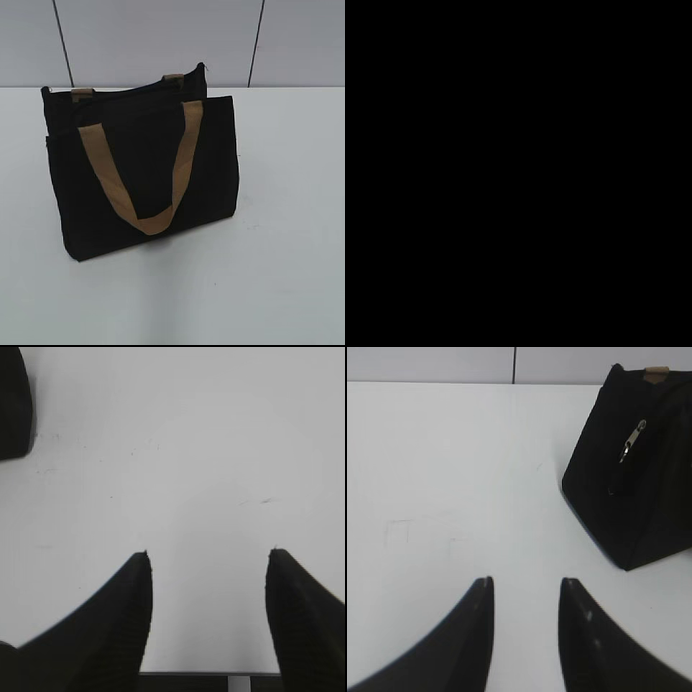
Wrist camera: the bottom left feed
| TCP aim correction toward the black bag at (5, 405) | Left 21 centimetres; up 1 centimetre |
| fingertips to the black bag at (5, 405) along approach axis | 29 centimetres |
